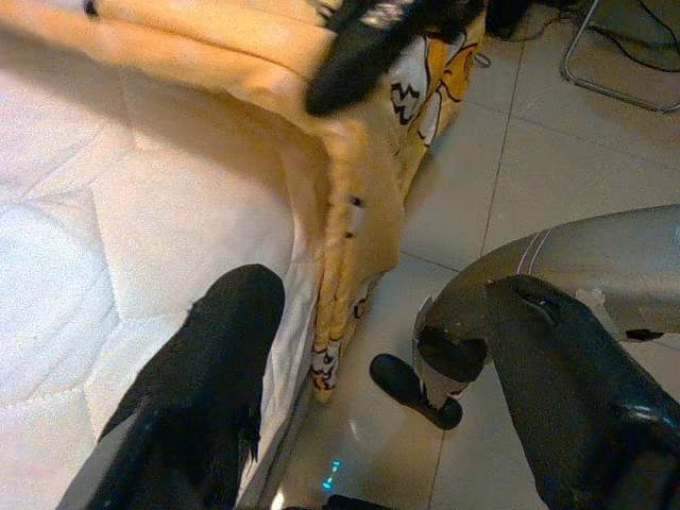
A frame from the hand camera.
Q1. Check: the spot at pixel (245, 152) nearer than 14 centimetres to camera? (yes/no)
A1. No

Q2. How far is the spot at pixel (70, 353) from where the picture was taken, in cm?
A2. I'd estimate 18.2 centimetres.

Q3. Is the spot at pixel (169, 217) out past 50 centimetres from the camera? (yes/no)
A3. No

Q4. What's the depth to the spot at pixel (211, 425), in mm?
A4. I'd estimate 65 millimetres.

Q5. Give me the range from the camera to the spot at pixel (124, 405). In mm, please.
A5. The spot at pixel (124, 405) sits about 63 millimetres away.

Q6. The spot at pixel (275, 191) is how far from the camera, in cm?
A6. Estimated at 25.5 centimetres.

